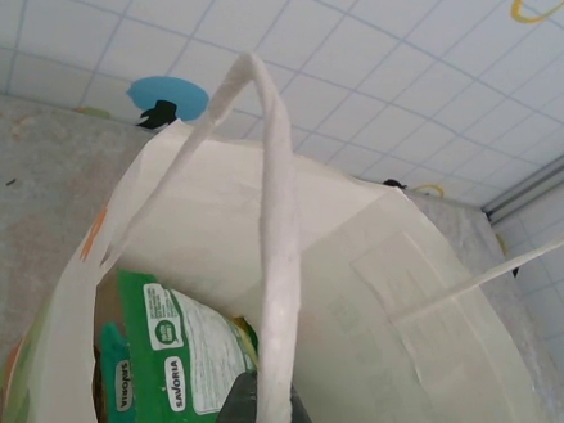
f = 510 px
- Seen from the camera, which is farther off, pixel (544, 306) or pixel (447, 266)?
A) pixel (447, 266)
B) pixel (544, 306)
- B
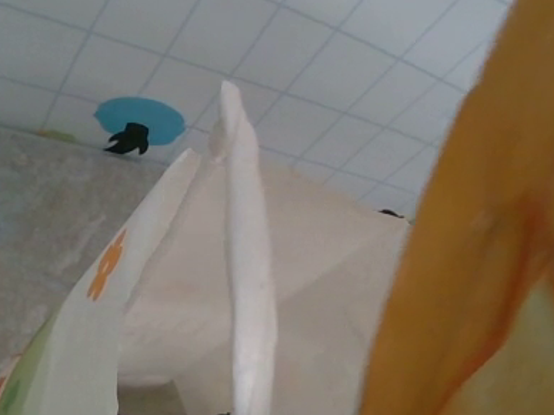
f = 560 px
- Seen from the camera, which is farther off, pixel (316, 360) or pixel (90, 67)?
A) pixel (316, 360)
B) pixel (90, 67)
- B
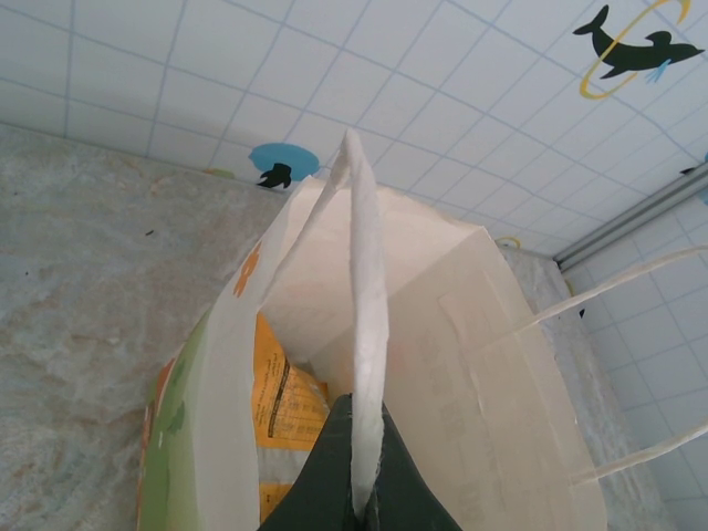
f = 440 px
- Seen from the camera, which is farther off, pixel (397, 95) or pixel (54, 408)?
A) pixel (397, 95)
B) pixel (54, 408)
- A
